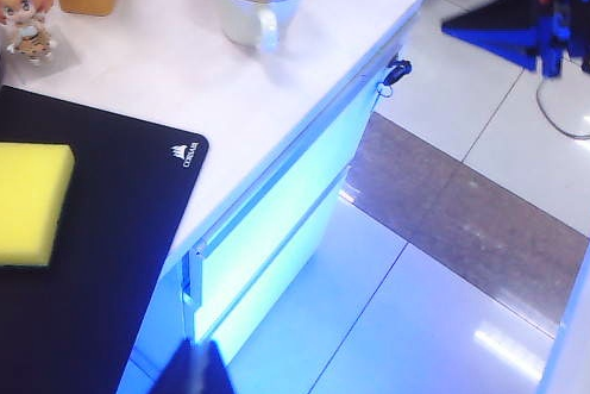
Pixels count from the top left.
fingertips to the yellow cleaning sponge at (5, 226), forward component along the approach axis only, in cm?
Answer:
25.6cm in the pointing direction.
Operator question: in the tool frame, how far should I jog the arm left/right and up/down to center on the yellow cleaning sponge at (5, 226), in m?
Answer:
Go 0.178m to the left and 0.180m down.
